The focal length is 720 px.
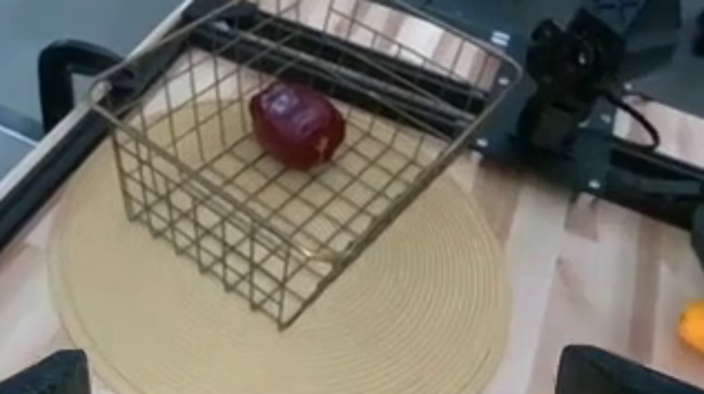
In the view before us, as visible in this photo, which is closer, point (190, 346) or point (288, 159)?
point (190, 346)

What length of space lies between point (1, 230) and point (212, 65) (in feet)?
0.954

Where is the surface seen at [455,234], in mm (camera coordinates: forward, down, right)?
(641, 34, 87)

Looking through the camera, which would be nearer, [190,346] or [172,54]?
[190,346]

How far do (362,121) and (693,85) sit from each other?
2169 millimetres

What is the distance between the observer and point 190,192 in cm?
59.3

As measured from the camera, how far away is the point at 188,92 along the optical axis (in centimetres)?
69.7

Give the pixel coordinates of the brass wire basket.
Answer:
(297, 183)

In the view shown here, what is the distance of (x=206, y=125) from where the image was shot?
2.195 ft

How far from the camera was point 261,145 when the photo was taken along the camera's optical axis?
64.8 centimetres

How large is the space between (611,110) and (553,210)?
5.72 inches

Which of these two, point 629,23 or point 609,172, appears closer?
point 629,23

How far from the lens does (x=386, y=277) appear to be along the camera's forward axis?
591 millimetres

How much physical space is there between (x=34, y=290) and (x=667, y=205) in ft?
1.846

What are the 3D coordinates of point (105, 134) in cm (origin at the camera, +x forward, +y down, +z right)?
(63.5, -5.6, -22.3)

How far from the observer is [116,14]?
2312 mm

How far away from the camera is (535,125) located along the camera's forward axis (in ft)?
2.307

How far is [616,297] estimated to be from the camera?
0.633m
